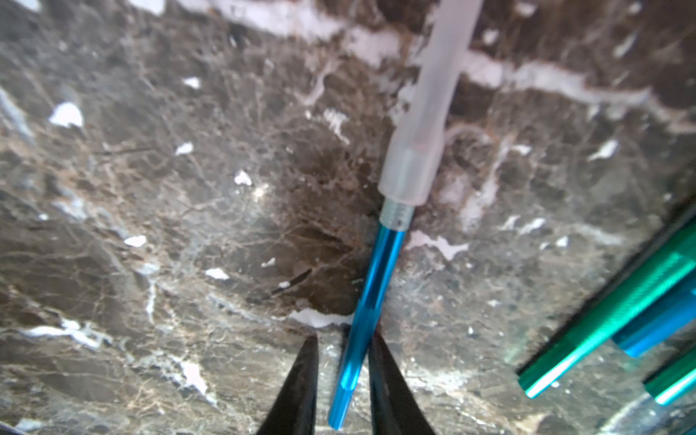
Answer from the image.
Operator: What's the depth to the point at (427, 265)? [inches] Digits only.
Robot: 3
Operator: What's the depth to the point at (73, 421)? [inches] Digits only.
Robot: 5
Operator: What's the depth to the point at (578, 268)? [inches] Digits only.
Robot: 3
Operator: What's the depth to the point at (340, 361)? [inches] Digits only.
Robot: 4
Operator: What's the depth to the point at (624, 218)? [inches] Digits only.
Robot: 3
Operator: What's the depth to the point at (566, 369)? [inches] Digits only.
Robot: 4
